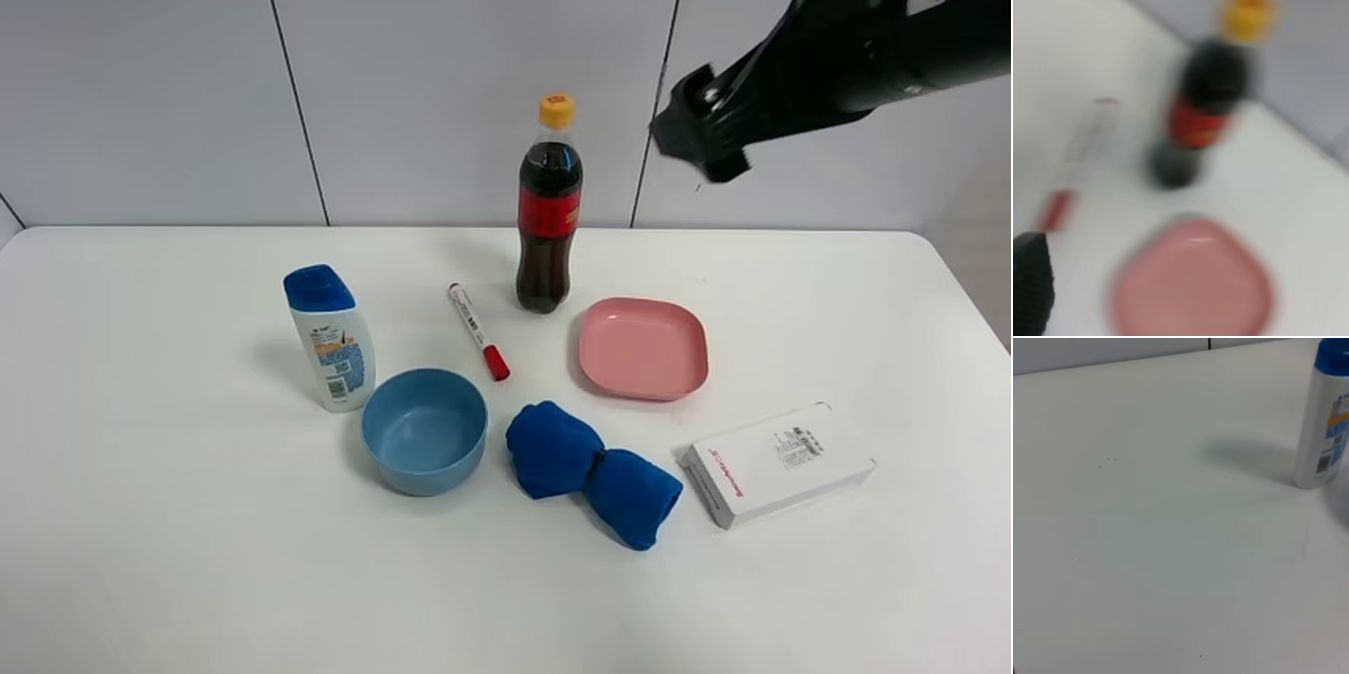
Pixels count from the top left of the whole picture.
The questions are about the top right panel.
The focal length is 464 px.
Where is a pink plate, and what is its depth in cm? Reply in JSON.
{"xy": [1190, 286], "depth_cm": 42.6}
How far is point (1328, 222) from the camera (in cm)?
50.1
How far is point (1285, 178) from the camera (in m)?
0.510
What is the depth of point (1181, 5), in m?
0.531
